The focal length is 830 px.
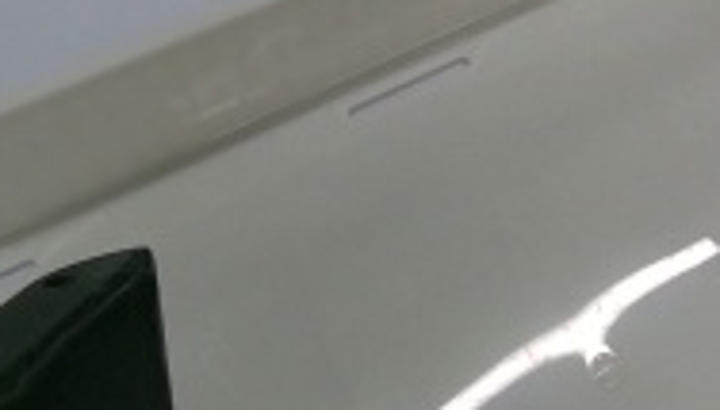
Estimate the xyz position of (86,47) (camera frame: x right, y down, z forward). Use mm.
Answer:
(-71, -41, 229)

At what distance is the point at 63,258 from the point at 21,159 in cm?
2.4

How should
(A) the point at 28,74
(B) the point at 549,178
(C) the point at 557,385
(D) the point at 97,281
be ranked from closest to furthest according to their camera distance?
(D) the point at 97,281
(C) the point at 557,385
(B) the point at 549,178
(A) the point at 28,74

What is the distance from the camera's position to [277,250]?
19.8 centimetres

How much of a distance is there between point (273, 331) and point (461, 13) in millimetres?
96

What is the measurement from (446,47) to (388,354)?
8.4cm

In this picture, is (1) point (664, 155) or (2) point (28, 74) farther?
(2) point (28, 74)

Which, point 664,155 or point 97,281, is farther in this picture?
point 664,155

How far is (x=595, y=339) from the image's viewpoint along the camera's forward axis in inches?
7.32

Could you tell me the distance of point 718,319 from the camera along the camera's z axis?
18.6cm

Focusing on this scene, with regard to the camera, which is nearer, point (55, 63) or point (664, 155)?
point (664, 155)

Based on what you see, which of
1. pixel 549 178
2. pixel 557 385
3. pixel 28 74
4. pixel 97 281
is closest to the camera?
pixel 97 281

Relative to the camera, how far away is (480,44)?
0.221m

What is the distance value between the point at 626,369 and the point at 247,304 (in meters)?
0.087

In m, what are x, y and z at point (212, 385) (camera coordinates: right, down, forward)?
(-0.031, 0.039, 0.186)

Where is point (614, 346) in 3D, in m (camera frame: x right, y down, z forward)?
(0.059, 0.033, 0.185)

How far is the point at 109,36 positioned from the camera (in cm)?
23.1

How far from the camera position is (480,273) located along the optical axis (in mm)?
194

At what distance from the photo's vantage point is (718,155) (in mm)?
205

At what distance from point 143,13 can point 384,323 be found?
110 millimetres

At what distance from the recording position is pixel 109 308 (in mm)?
82

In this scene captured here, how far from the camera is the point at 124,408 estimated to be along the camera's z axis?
0.278 ft

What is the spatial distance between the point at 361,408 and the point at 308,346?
0.060 feet
